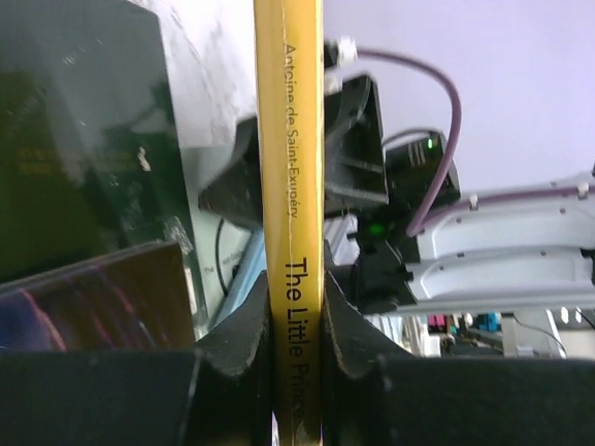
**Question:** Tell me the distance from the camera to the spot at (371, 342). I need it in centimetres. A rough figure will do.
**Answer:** 8 cm.

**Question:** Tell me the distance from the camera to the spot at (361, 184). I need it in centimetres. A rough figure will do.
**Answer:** 27 cm.

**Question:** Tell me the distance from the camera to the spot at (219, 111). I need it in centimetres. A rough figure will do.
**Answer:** 41 cm.

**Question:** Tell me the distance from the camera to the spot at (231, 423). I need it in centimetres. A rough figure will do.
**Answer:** 5 cm.

